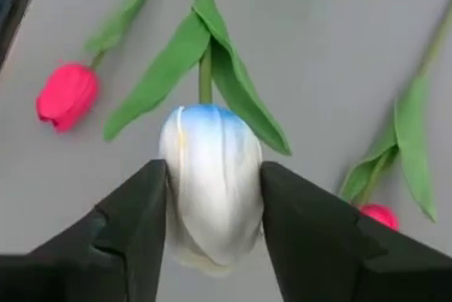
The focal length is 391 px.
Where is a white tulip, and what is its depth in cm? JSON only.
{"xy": [208, 182], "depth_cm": 9.8}
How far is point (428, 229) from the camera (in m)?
0.240
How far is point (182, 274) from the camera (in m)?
0.242
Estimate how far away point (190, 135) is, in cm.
10.4
